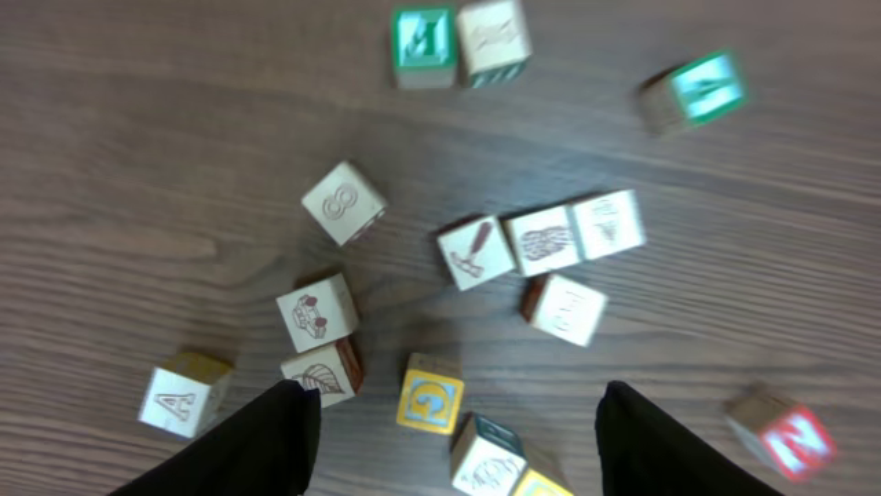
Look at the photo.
Q: The green-lettered cube at x=698, y=91 is not as close as the green-faced cube at x=423, y=35 to which side edge of the photo, right or left?
1) left 2) right
A: 1
Q: Which way, right or left in the camera view, would the green-lettered cube at x=698, y=91 need to slide to close the horizontal gap with the green-faced cube at x=423, y=35?
1) right 2) left
A: 2
